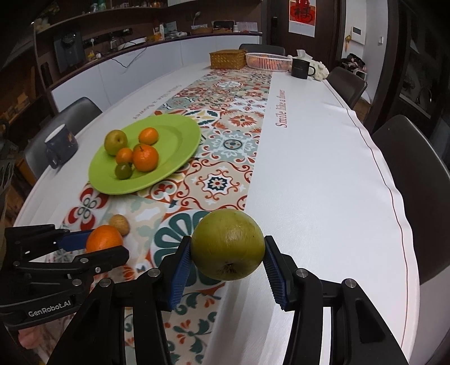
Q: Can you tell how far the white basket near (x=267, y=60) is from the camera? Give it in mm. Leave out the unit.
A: 645
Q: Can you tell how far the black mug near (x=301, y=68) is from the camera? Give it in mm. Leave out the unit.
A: 591
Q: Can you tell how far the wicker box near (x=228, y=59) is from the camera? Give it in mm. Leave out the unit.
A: 670
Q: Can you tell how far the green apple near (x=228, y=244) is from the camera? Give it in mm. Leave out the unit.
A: 96
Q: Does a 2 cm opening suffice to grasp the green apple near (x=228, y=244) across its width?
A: No
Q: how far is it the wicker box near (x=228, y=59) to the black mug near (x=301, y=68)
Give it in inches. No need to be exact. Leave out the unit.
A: 14
